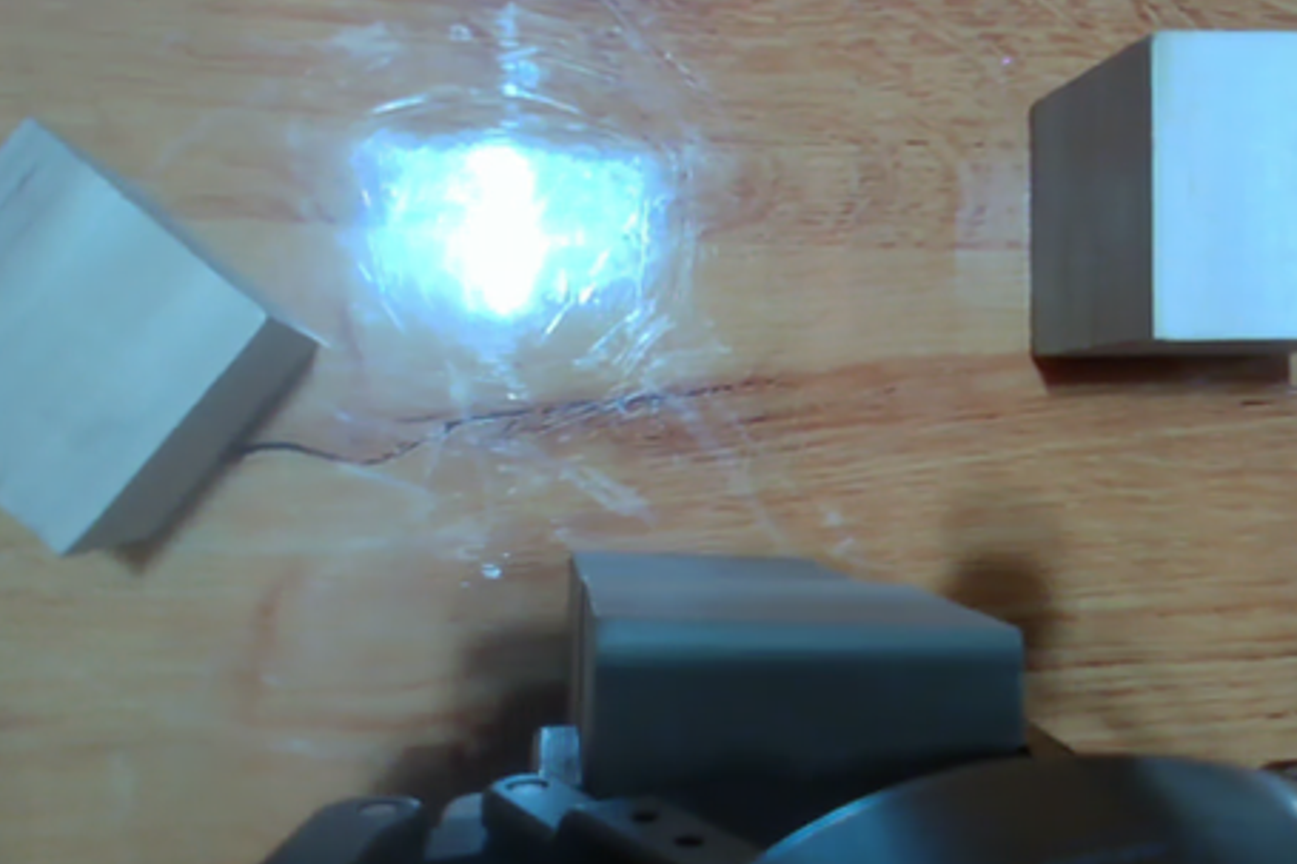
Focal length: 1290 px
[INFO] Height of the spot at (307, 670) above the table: 0.00 m
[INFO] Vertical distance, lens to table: 0.31 m
